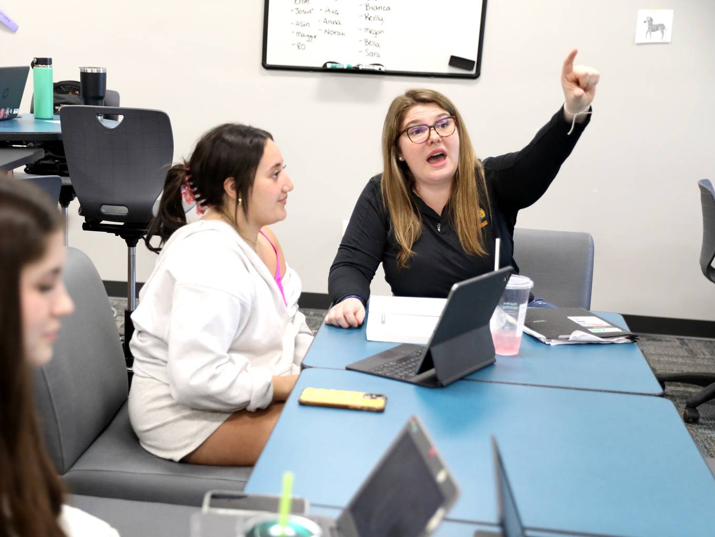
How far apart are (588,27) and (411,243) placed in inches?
86.7

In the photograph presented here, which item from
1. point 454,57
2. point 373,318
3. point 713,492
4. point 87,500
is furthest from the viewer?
point 454,57

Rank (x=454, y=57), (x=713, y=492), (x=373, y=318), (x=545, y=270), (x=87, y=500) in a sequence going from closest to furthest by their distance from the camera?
1. (x=713, y=492)
2. (x=87, y=500)
3. (x=373, y=318)
4. (x=545, y=270)
5. (x=454, y=57)

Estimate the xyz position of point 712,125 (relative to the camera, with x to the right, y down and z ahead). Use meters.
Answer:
(1.76, -0.71, 3.86)

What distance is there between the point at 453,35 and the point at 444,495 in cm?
338

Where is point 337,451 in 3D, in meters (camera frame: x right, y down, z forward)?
(-0.03, 0.28, 1.20)

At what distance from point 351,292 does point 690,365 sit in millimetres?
2305

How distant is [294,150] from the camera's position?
160 inches

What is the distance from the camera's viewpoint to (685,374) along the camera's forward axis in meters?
3.29

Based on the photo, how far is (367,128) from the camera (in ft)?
13.1

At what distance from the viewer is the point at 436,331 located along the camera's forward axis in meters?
1.42

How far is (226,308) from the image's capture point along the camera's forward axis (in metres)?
1.58

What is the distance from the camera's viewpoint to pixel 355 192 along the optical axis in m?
4.08

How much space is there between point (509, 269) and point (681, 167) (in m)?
2.81

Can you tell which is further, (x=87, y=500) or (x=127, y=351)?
(x=127, y=351)

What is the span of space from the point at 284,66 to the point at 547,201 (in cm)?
150

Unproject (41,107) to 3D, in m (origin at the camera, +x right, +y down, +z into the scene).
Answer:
(-1.34, -0.68, 3.31)

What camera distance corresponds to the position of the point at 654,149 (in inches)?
154

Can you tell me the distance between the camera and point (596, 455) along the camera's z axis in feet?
4.05

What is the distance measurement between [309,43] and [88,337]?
2.59 meters

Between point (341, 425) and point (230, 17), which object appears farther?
point (230, 17)

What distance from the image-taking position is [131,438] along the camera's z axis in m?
1.69

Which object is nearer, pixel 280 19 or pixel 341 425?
pixel 341 425
